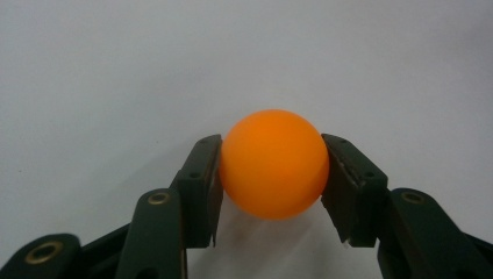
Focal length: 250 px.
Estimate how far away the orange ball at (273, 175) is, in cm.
7.5
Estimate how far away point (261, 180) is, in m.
0.07
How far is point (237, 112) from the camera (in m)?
0.15
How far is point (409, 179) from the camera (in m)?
0.14
